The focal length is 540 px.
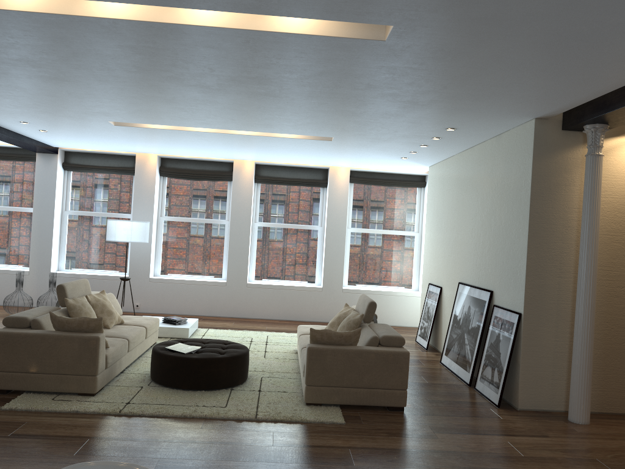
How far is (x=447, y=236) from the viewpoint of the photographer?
8239 mm

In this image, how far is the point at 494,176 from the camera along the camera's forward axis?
21.5 feet

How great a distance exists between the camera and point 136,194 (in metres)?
10.2

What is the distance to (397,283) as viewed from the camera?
1086 cm

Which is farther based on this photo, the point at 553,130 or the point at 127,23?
the point at 553,130

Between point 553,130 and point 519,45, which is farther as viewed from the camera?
point 553,130

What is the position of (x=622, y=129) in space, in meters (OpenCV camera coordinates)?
(3.21, -1.08, 5.60)

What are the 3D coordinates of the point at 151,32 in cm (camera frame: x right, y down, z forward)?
(-112, -141, 376)

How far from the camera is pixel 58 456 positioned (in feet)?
12.4

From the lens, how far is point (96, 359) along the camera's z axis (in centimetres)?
508

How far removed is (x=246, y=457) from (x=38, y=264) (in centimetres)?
779

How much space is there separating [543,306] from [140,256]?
7.34m

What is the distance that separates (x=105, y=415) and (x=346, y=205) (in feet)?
21.8

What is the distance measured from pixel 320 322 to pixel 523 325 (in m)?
5.31

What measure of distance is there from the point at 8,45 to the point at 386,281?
8027 mm

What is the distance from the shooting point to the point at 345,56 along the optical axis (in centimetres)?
402

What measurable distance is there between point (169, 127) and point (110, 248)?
4.05 m

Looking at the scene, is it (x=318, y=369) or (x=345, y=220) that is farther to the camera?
(x=345, y=220)

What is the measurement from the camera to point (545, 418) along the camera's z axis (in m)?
5.34

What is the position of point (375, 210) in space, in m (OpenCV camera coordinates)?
(1.27, -0.47, 10.87)

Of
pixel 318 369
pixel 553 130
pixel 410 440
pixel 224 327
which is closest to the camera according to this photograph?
pixel 410 440

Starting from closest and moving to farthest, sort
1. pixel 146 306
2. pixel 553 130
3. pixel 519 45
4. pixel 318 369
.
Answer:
pixel 519 45 → pixel 318 369 → pixel 553 130 → pixel 146 306

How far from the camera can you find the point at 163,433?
4339mm
